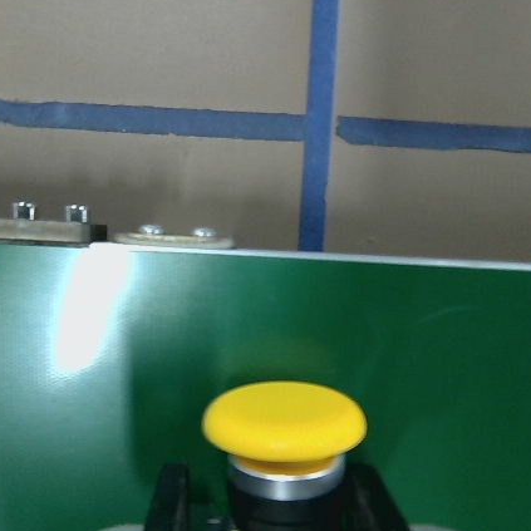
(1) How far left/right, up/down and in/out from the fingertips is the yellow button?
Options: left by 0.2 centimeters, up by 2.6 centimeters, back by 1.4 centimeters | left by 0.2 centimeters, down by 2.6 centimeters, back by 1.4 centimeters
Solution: left by 0.2 centimeters, up by 2.6 centimeters, back by 1.4 centimeters
